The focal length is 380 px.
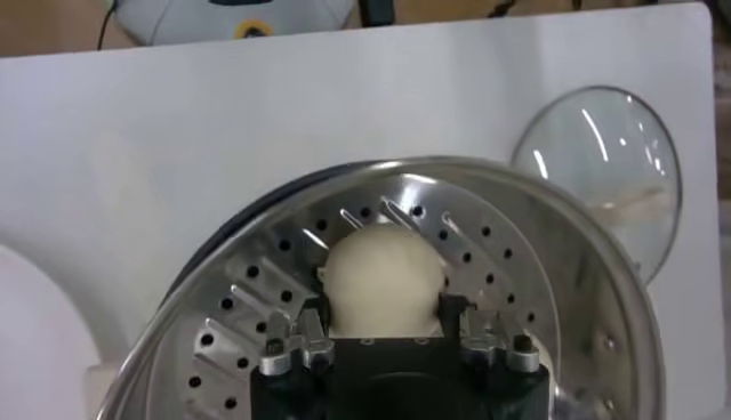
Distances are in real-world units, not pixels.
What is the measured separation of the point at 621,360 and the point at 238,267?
24.0 centimetres

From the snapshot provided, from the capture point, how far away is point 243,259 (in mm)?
209

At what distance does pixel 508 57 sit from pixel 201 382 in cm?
44.1

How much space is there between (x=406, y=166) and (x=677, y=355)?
2.076 feet

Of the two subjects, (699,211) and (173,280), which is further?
(699,211)

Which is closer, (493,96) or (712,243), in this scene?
(493,96)

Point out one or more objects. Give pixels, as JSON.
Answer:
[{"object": "glass lid", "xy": [607, 160]}]

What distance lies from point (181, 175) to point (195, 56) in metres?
0.107

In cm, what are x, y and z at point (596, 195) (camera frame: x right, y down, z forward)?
(29.6, -2.7, 48.4)

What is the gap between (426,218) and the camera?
0.803ft

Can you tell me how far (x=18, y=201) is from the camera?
0.299 metres

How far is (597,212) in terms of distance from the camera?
41.5 centimetres

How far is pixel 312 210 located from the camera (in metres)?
0.219

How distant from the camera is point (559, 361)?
0.286 meters

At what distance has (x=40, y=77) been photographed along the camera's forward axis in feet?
0.979

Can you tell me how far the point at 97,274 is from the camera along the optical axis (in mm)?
320

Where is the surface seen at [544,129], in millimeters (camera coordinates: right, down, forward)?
(213, -106, 454)
